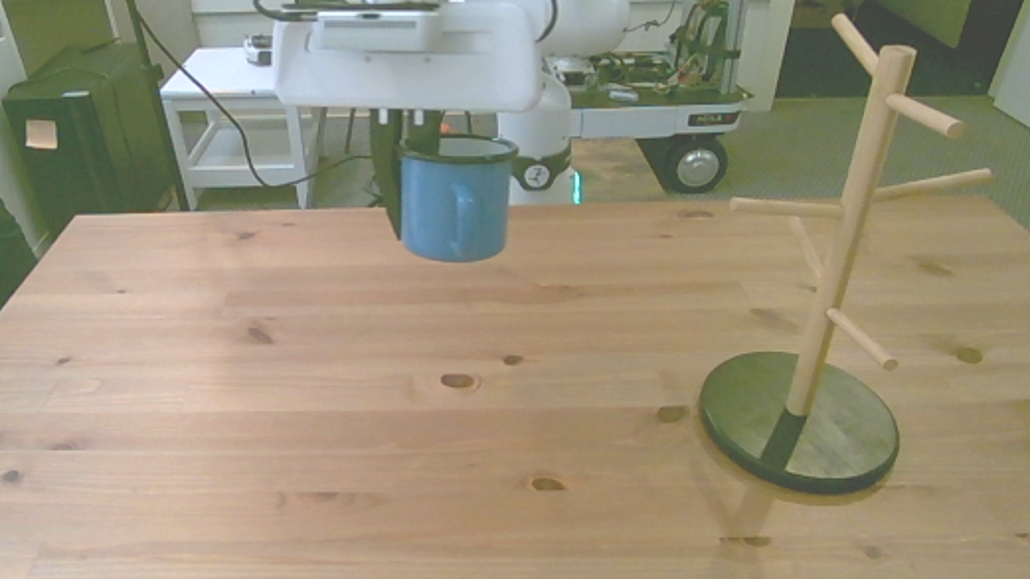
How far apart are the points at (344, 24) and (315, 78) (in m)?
0.044
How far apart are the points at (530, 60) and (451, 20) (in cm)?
6.1
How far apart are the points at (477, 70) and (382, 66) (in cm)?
6.9
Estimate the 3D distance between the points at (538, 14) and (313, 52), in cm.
16.4
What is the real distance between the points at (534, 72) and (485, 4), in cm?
5.8
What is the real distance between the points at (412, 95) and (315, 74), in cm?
7.6
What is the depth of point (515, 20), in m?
0.514
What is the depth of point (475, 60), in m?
0.529
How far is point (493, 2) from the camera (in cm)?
51.6
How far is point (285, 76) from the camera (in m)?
0.571
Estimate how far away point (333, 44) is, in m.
0.555
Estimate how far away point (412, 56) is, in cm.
54.0
